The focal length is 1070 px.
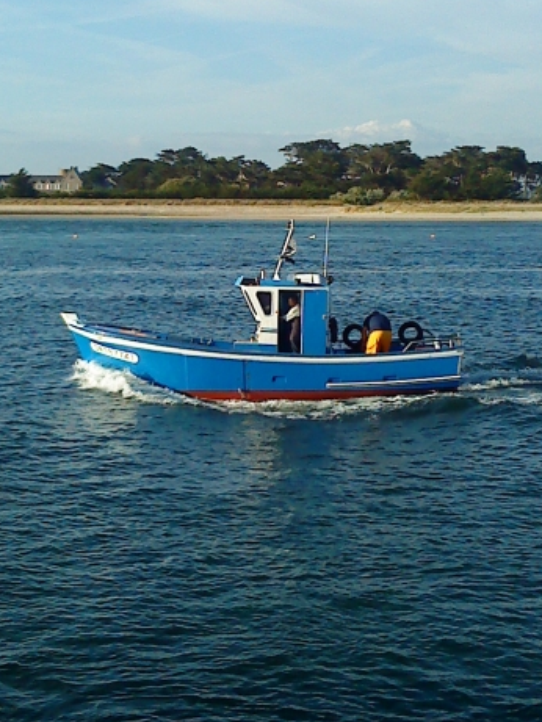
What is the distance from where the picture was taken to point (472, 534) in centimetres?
2835

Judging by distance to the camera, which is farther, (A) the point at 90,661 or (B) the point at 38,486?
(B) the point at 38,486

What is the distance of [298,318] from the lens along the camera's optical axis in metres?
43.8

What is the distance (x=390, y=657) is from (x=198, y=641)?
3726mm

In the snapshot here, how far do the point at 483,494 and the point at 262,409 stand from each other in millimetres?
13101

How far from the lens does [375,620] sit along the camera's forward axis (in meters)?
22.8

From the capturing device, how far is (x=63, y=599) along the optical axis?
75.5 feet

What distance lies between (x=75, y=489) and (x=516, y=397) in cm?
2144

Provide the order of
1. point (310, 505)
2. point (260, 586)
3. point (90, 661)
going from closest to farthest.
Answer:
point (90, 661) < point (260, 586) < point (310, 505)

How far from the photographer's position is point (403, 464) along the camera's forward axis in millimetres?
35435

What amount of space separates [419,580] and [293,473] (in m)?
9.62

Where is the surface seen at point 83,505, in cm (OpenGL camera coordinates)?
(-519, -397, -2962)

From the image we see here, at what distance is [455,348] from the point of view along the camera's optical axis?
45116 millimetres

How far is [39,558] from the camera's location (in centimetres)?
2531

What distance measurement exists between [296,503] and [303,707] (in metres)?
12.1

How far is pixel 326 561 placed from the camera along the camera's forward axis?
2638 centimetres

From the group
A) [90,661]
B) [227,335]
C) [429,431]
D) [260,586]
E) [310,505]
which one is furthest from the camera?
[227,335]

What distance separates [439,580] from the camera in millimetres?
24990

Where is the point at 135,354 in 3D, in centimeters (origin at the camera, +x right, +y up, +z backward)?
(-572, 26, -4479)

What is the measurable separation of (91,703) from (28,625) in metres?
3.43

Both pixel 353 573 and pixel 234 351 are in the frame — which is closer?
pixel 353 573

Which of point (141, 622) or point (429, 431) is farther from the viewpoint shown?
point (429, 431)

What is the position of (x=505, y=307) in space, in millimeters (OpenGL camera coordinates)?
(16196, 3764, -75353)
